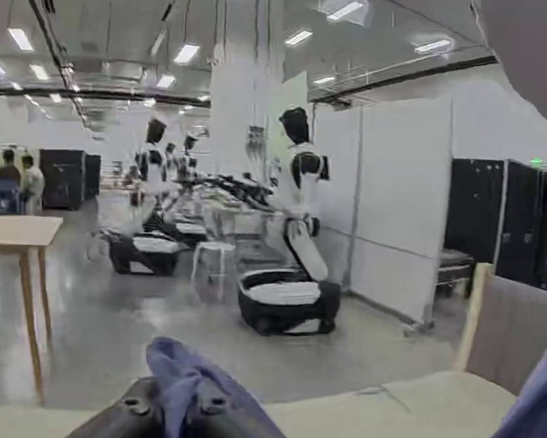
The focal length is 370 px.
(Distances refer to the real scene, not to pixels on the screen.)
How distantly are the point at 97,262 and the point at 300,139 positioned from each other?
104.32 inches

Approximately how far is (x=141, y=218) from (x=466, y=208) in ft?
12.032

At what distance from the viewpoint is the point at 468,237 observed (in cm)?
408.7

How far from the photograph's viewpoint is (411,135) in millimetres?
2943

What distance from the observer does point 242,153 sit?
5.862m

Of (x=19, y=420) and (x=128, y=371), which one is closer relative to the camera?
(x=19, y=420)

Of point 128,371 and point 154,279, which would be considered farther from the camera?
point 154,279

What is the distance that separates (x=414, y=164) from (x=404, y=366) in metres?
1.532

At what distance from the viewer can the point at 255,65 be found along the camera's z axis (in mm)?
5802

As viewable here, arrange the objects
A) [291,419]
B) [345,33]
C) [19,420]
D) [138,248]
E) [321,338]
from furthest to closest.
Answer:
[345,33] → [138,248] → [321,338] → [291,419] → [19,420]

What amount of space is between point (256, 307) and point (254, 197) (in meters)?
0.740

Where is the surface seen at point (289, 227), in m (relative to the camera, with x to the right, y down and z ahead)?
(0.114, 0.060, 2.575)

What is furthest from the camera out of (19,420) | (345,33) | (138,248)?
(345,33)

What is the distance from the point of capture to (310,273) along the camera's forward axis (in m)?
2.662

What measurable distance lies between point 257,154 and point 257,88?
3.529 feet

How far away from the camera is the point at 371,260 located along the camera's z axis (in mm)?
3334

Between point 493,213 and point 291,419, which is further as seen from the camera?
point 493,213

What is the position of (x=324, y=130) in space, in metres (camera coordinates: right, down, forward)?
(0.576, -0.940, 3.987)

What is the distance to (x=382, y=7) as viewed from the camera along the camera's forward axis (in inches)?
289.21

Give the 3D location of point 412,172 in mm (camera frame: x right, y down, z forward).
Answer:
(1143, -364, 2941)

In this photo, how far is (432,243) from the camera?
276.1cm

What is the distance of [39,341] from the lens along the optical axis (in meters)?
1.856

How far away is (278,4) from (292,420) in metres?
6.409
